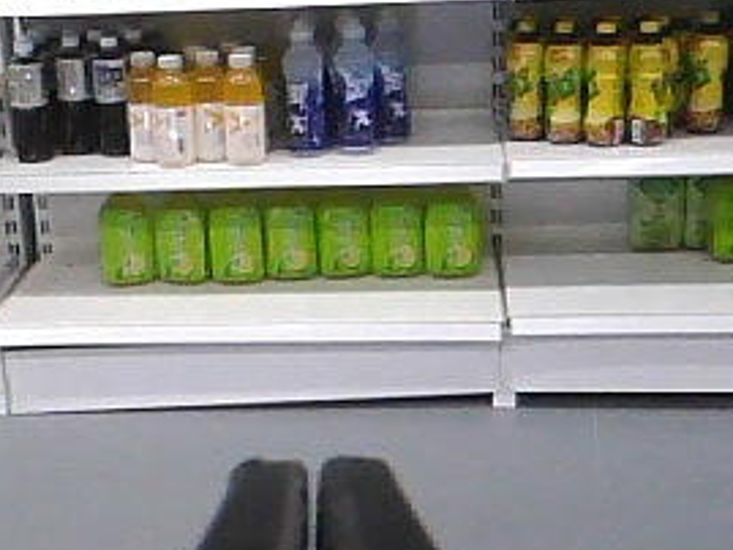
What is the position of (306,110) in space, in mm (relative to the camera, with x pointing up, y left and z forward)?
(275, 101, 2238)

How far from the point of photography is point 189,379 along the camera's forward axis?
7.481 ft

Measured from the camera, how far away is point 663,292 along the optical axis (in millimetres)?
2318

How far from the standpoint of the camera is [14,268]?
2555 millimetres

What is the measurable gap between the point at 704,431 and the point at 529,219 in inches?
21.96

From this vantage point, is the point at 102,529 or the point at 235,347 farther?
the point at 235,347

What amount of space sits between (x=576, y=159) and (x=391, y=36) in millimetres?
379

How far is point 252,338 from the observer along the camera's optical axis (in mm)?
2245

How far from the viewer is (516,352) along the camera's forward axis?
225.0 cm

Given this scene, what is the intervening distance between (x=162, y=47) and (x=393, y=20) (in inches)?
16.01

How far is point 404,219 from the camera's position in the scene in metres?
2.368

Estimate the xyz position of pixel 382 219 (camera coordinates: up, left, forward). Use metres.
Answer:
(0.098, -0.027, 2.371)

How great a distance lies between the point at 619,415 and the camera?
2.250 metres

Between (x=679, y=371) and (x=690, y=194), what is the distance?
1.235 ft

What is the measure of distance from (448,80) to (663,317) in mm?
614

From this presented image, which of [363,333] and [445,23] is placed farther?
[445,23]

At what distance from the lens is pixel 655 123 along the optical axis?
2221 millimetres

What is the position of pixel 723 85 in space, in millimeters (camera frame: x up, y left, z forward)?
(319, -597, 2289)

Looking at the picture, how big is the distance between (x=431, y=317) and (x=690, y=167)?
0.483 metres

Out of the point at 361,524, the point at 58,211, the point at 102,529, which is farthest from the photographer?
the point at 58,211

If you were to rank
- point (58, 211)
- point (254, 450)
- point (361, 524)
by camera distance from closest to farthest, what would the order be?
point (361, 524)
point (254, 450)
point (58, 211)

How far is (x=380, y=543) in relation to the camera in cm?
10.0

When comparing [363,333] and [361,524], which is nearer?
[361,524]
